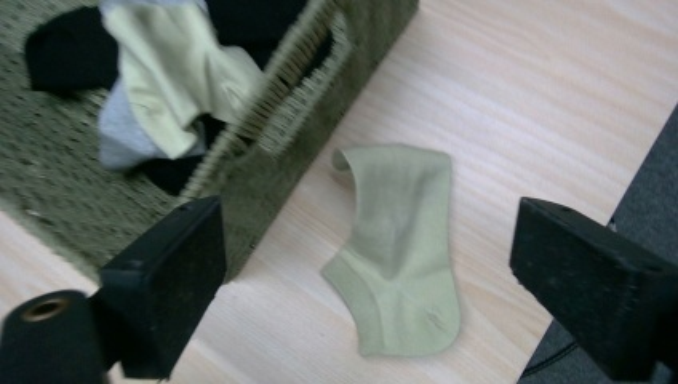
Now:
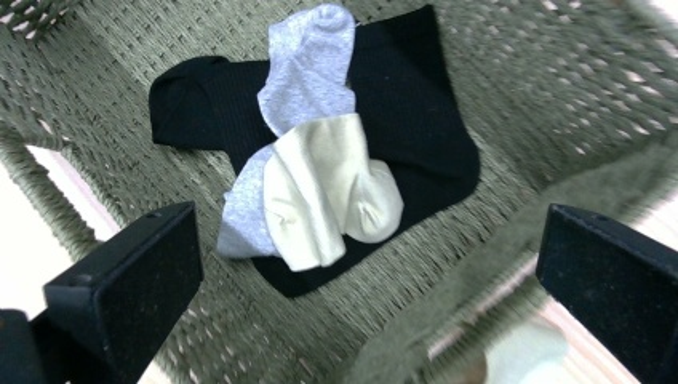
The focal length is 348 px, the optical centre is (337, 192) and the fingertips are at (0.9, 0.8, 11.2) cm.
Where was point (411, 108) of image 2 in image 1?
out of view
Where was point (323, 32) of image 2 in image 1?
out of view
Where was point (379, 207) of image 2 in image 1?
[238, 80]
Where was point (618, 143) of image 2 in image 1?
out of view
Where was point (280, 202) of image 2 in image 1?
[141, 93]
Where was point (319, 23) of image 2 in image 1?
out of view
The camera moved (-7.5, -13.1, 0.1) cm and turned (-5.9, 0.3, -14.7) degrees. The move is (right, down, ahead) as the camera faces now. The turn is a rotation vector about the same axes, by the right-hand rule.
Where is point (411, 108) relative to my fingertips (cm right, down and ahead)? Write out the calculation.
Same point in image 1: out of view, so can't triangulate
Depth ≈ 25.5 cm
Right of the camera = (x − centre x) × depth / focal length = (411 − 337) × 25.5 / 348 = 5.4 cm
Down from the camera = (y − centre y) × depth / focal length = (108 − 192) × 25.5 / 348 = -6.2 cm
Offset = (right, down, depth) − fingertips = (5.4, -6.2, 25.5) − (0.9, 0.8, 11.2) = (4.5, -7.0, 14.3) cm
Would the fingertips close on that exact spot? no
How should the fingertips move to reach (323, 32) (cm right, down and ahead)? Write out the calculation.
Same point in image 1: out of view, so can't triangulate
Depth ≈ 25.1 cm
Right of the camera = (x − centre x) × depth / focal length = (323 − 337) × 25.1 / 348 = -1.0 cm
Down from the camera = (y − centre y) × depth / focal length = (32 − 192) × 25.1 / 348 = -11.5 cm
Offset = (right, down, depth) − fingertips = (-1.0, -11.5, 25.1) − (0.9, 0.8, 11.2) = (-1.9, -12.3, 13.9) cm
Would the fingertips close on that exact spot? no
